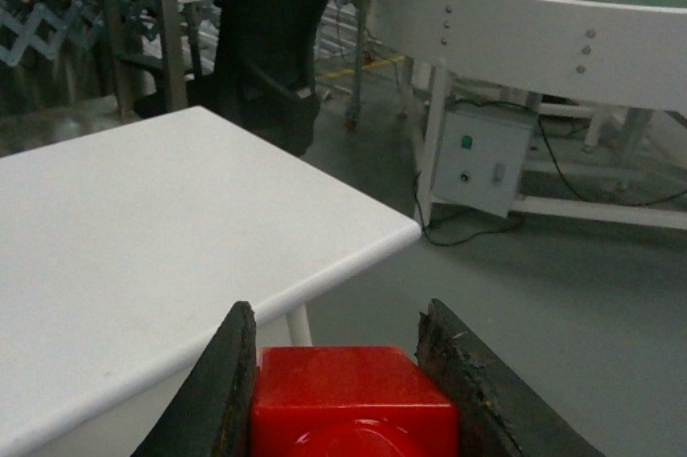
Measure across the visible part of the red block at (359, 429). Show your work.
Physical size ≈ 3.1 cm
Edges: (251, 429), (458, 429)
Size in the image = 458 - 251 = 207 px
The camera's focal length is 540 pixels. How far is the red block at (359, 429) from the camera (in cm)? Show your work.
Depth = focal length * physical size / size in the image = 540 * 3.1 / 207 = 8.1 cm
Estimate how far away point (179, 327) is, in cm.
47.6
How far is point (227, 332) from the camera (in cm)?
8.6
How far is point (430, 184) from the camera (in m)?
1.81
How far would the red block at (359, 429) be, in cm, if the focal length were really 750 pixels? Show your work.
Depth = focal length * physical size / size in the image = 750 * 3.1 / 207 = 11.2 cm
